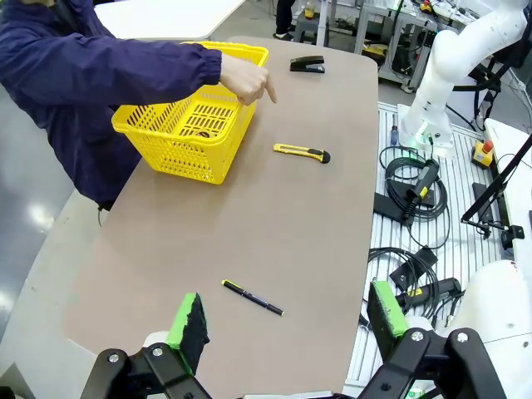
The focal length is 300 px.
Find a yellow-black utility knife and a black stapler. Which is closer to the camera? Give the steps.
Yellow-black utility knife: at (301, 151), depth: about 74.5 cm
Black stapler: at (307, 63), depth: about 92.9 cm
Comparison: 74.5 < 92.9
Answer: yellow-black utility knife
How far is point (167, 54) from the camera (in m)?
0.454
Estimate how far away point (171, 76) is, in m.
0.460
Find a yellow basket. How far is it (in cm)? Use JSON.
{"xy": [193, 112], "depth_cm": 82.8}
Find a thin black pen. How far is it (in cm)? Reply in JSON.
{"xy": [251, 298], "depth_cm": 55.3}
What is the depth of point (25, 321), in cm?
127.3
